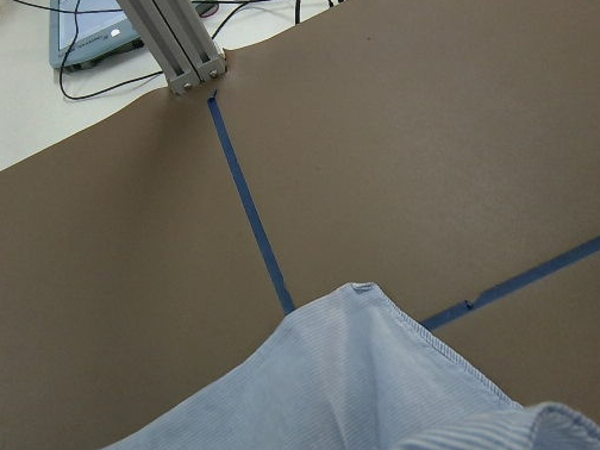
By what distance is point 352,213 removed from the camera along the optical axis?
47.9 cm

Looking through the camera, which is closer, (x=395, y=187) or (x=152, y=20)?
(x=395, y=187)

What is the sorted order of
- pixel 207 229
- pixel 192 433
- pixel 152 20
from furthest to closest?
pixel 152 20
pixel 207 229
pixel 192 433

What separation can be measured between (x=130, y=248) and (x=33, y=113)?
1.624 ft

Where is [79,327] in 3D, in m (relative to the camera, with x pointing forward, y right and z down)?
(0.506, -0.199, 0.093)

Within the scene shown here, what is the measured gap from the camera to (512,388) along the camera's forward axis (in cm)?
36.1

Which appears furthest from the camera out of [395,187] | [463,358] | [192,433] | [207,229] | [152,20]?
[152,20]

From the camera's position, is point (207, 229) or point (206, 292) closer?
point (206, 292)

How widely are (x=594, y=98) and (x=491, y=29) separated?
13.5cm

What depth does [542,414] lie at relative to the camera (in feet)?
0.642

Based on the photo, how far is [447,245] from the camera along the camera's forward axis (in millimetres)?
433

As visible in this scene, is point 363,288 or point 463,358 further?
point 363,288

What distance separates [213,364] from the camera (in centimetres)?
44.0

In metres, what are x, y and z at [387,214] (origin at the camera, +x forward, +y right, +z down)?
(0.466, 0.075, -0.009)

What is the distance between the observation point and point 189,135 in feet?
1.966

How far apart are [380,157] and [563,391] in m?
0.249

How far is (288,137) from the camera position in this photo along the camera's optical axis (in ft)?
1.813

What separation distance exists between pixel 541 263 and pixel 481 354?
83 millimetres

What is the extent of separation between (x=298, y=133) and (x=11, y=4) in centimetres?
89.8

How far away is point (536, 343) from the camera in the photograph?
372 mm

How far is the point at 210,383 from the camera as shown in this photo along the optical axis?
16.92 inches

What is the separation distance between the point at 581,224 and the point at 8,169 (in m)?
0.616

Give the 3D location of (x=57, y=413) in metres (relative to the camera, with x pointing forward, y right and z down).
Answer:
(0.464, -0.201, 0.157)
